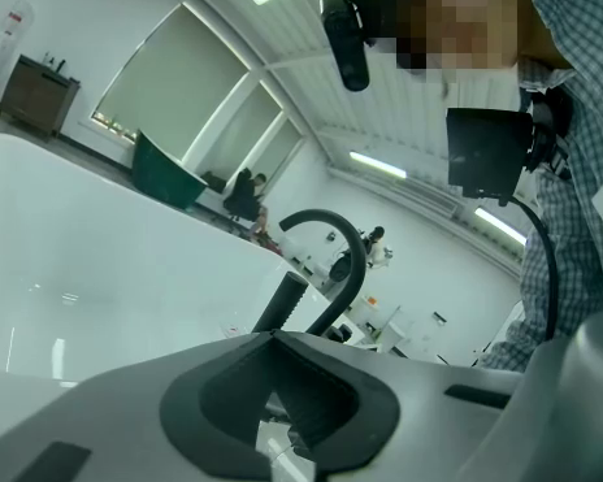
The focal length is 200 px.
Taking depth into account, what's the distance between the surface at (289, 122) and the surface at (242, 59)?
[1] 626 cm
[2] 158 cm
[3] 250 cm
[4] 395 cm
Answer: 2
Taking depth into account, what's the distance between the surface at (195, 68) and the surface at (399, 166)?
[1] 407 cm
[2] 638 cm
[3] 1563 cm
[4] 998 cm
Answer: 1
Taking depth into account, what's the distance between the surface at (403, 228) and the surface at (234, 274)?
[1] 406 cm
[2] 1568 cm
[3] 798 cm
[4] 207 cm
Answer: 1
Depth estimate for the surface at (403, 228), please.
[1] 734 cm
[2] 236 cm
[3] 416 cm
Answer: 3
